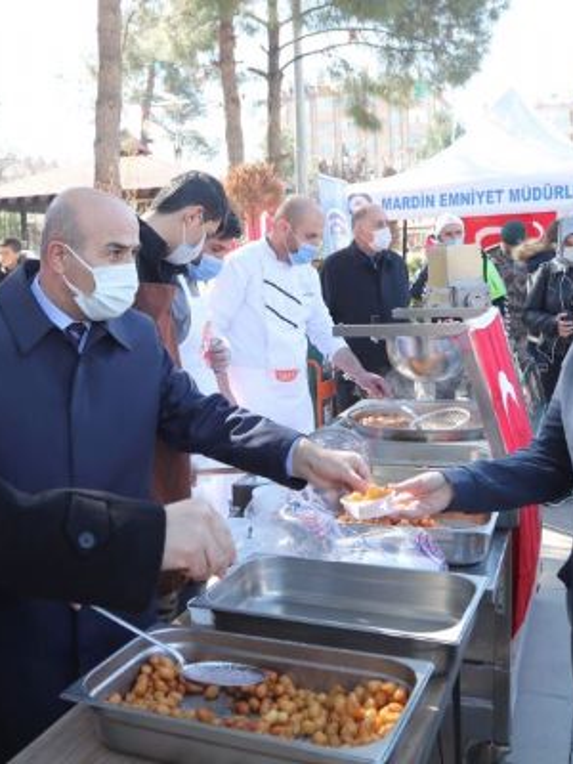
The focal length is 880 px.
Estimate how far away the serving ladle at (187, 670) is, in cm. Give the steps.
Endpoints: (90, 608), (264, 676)
Actual span ≈ 32.8 cm
Span in pixels = √((264 - 90)² + (676 - 608)²) = 187 px
Distance = focal length · actual span / span in pixels = 880 · 32.8 / 187 = 154.4 cm
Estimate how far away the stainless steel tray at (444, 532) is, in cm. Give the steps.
Endpoints: (343, 521), (496, 521)
Actual span ≈ 39.4 cm
Span in pixels = 496 - 343 = 153 px
Distance = focal length · actual span / span in pixels = 880 · 39.4 / 153 = 226.6 cm
